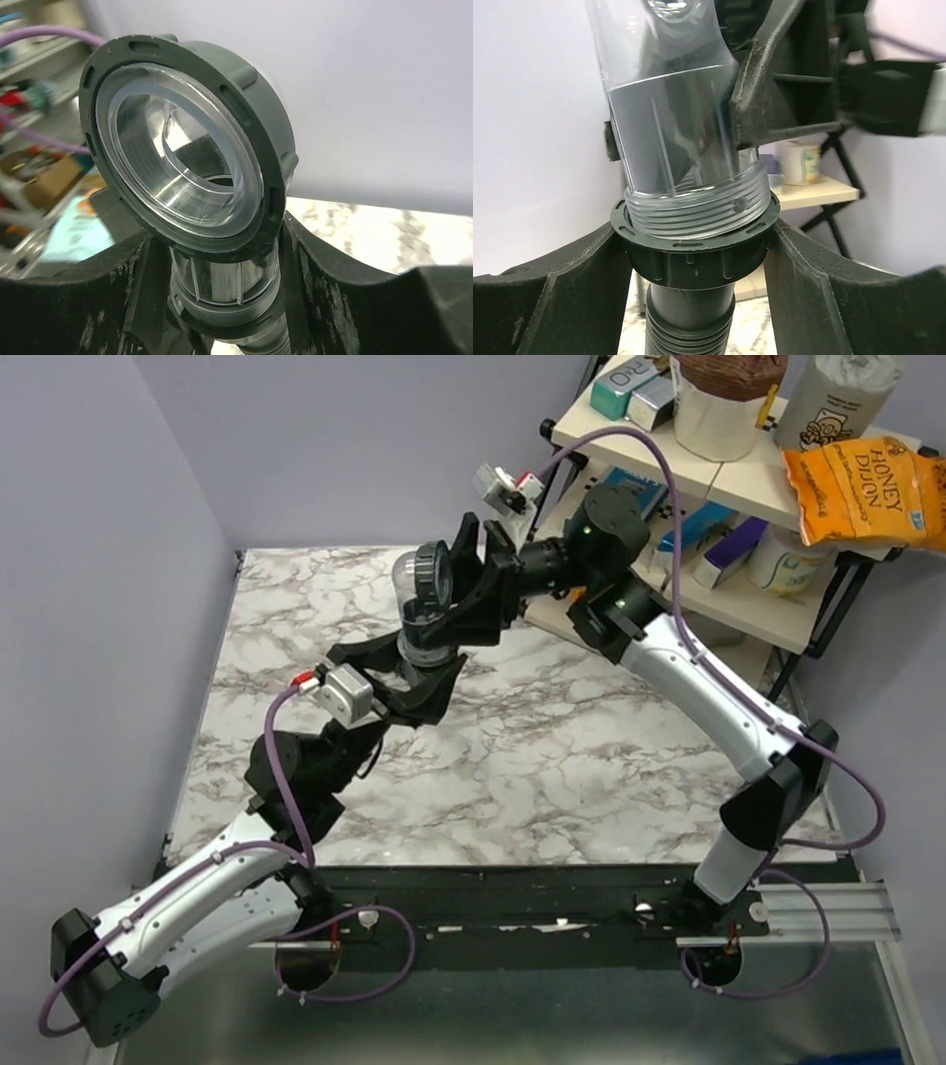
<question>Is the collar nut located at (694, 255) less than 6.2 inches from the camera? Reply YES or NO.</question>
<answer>YES</answer>
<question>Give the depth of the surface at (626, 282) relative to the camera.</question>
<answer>4.9 inches</answer>
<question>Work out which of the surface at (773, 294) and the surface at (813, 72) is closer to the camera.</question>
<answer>The surface at (773, 294)</answer>
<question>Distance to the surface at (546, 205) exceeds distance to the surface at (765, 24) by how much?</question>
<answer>20.6 inches</answer>
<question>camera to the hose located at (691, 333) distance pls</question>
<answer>5.0 inches</answer>
